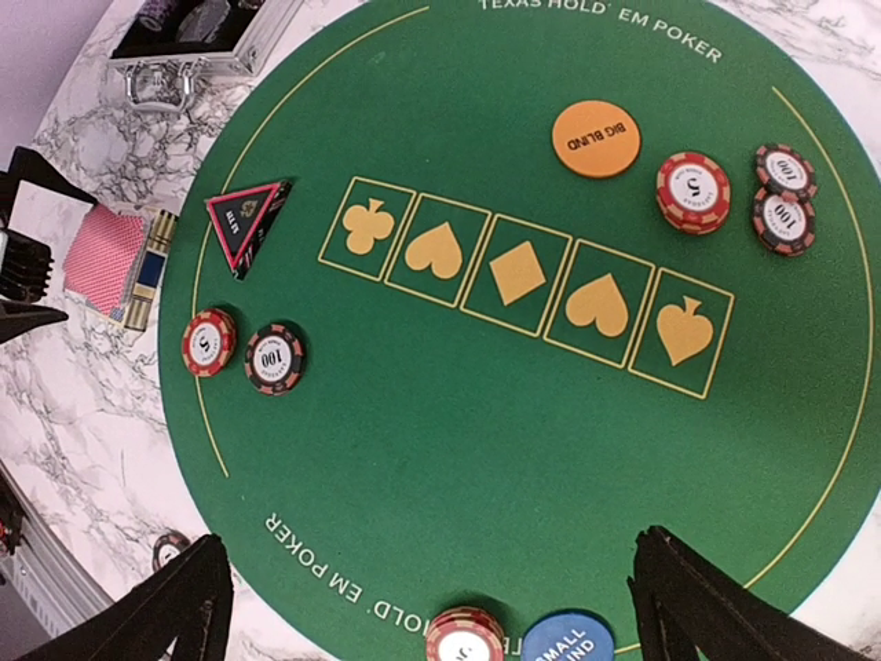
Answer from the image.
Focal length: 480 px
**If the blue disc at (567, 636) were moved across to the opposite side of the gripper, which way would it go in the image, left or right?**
Left

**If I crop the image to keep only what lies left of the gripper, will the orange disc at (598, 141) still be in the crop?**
No

